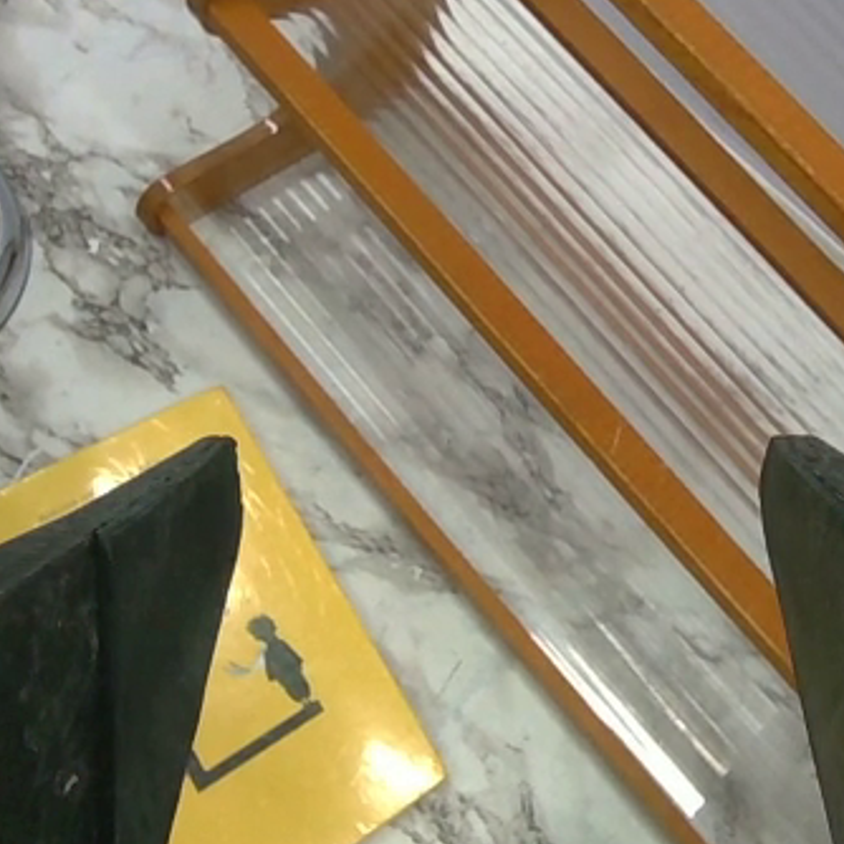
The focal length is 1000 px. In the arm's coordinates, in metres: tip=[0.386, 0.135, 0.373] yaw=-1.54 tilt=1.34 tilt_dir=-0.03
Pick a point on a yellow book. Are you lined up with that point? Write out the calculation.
Yellow book: pixel (317, 749)
Spot straight below the gripper: (334, 695)
Error right in the picture ≈ -0.005 m
Error up in the picture ≈ -0.023 m
Picture right, in the arm's axes = (cos(yaw), sin(yaw)) = (cos(-1.54), sin(-1.54)) = (0.031, -1.000)
Picture up, in the arm's axes = (-sin(yaw), cos(yaw)) = (1.000, 0.031)
Move = error right × picture right + error up × picture up = -0.005 × (0.031, -1.000) + (-0.023) × (1.000, 0.031) = (-0.023, 0.004) m
New position = tip + move = (0.386, 0.135) + (-0.023, 0.004) = (0.363, 0.139) m
Distance to move = √((-0.023)² + 0.004²) = 0.023 m
Lined up (within 0.02 m)? 0.023 ≥ 0.02, so no
